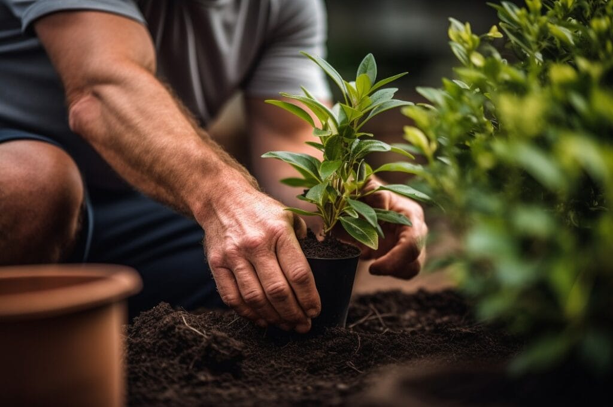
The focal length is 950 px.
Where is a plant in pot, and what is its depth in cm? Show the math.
Position in the image: (342, 180)
Edges: (333, 325), (367, 55)
Span in the image = √((367 − 333)² + (325 − 55)²) = 272 px
True span ≈ 30.0 cm
Depth = focal length × true span / span in the image = 950 × 30.0 / 272 = 104.8 cm
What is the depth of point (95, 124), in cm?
119.9
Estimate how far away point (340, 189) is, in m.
1.072
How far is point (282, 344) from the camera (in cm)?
105.1
